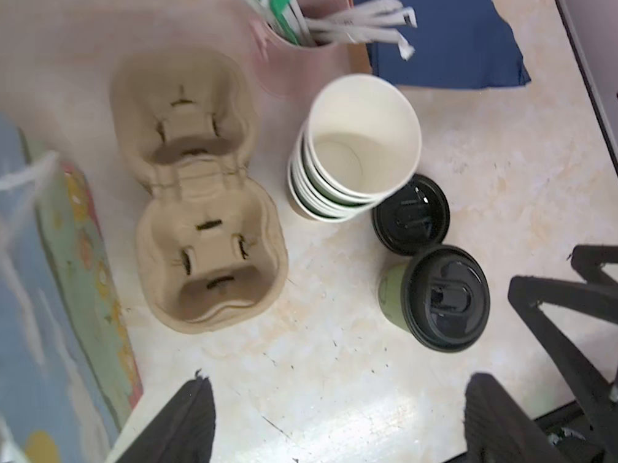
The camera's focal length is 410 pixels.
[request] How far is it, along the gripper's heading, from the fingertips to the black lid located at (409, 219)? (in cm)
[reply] Approximately 35.0 cm.
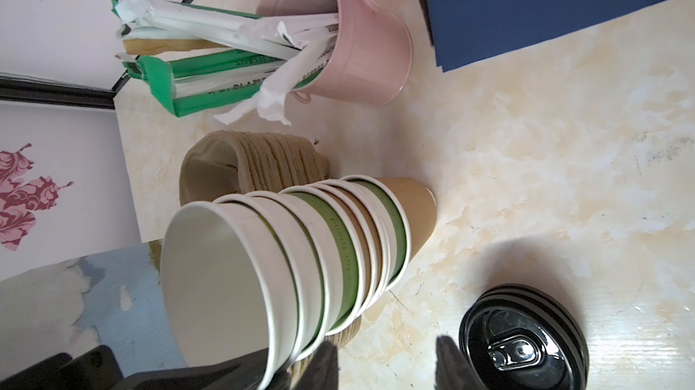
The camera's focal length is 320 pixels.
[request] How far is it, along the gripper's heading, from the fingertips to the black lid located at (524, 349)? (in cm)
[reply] Approximately 10.5 cm.
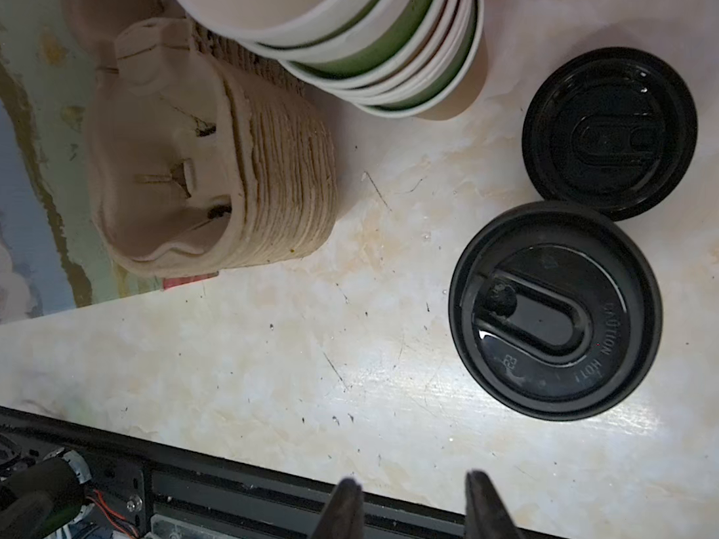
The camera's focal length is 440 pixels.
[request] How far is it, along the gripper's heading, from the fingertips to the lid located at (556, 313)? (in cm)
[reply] Approximately 8.6 cm.
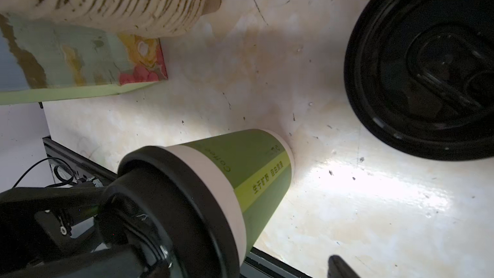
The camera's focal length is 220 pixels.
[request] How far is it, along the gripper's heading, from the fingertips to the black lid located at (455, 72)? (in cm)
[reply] Approximately 5.3 cm.
